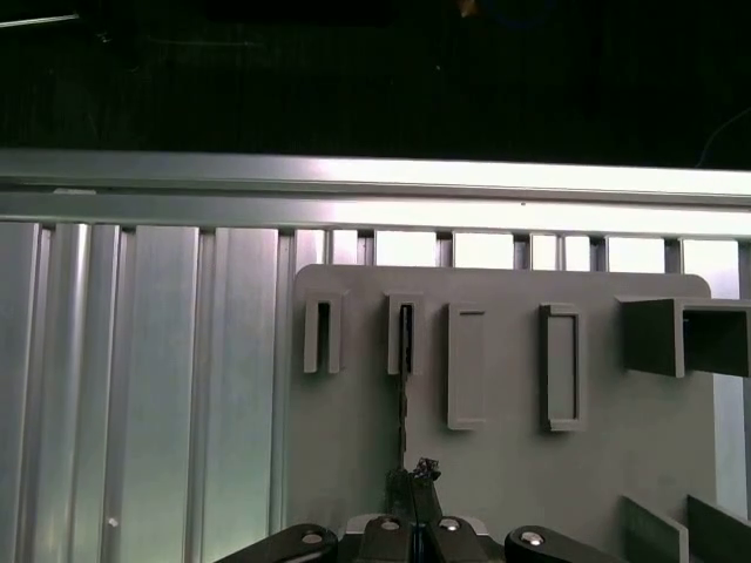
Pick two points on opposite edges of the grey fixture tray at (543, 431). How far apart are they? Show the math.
Real span: about 20.8 cm
Opposite edges: (290, 396), (712, 417)
Apparent span = sqrt((712 - 290)^2 + (417 - 396)^2) = 423 px
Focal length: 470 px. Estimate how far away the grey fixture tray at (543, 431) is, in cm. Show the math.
Distance from the camera = focal length * real span / apparent span = 470 * 20.8 / 423 = 23.1 cm
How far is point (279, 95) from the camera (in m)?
1.03
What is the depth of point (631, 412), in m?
0.23
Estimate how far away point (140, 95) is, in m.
1.02
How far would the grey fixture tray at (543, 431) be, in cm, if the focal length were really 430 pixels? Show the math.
Distance from the camera = focal length * real span / apparent span = 430 * 20.8 / 423 = 21.1 cm
